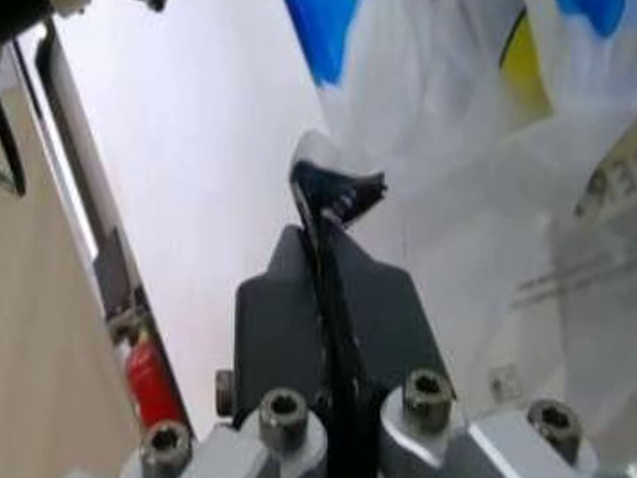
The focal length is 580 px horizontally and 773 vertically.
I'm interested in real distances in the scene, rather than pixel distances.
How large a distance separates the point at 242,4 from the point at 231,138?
0.123 meters

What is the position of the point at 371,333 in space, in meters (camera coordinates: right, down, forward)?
(0.010, 0.013, 0.112)

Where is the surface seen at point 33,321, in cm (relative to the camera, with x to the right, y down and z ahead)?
(-105.1, 22.6, 203.0)

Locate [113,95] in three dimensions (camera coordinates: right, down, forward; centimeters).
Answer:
(-32.3, -17.0, 88.8)

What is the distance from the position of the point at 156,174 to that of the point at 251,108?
26.5 centimetres

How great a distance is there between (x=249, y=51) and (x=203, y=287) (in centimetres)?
30.0

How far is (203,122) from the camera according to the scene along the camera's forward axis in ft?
2.364

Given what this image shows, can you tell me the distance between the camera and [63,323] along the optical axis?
6.833 ft

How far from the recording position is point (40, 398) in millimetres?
1986

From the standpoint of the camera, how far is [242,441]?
8.2cm

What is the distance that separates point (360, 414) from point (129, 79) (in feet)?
2.685

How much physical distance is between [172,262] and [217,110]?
0.251 metres

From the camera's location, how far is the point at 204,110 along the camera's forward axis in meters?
0.713

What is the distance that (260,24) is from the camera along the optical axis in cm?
59.9

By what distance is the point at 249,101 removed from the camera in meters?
0.643

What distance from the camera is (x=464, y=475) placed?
3.39 inches

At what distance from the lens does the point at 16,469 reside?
1898 mm
